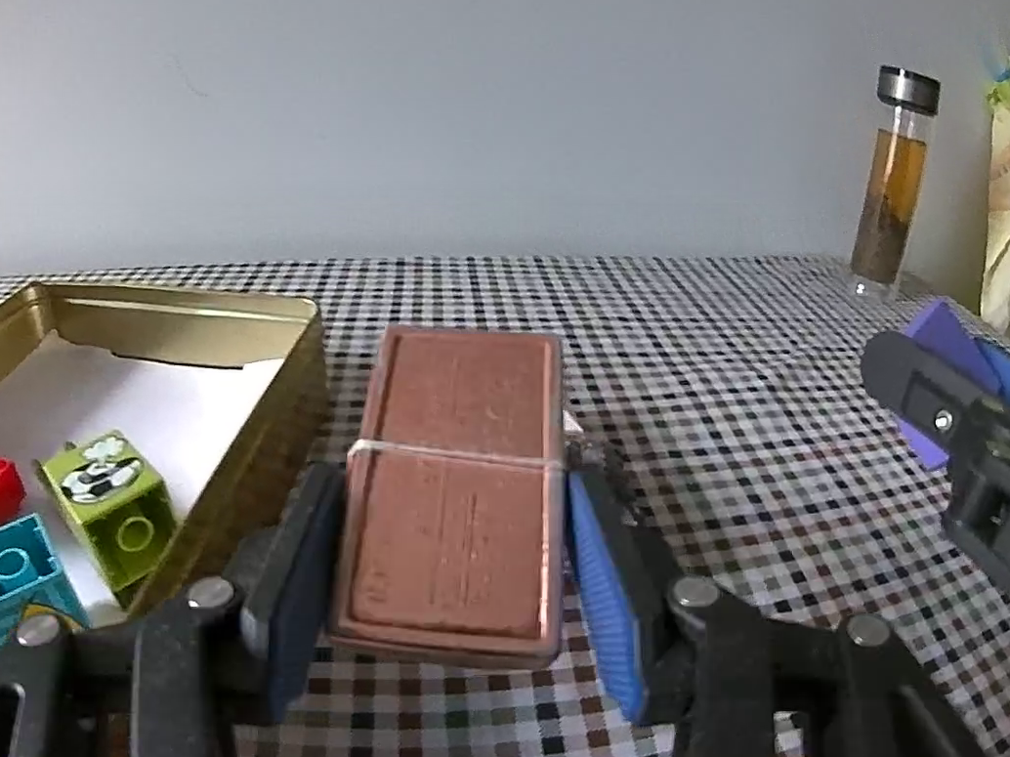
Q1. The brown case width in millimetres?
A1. 41

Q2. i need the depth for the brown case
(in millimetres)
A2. 103

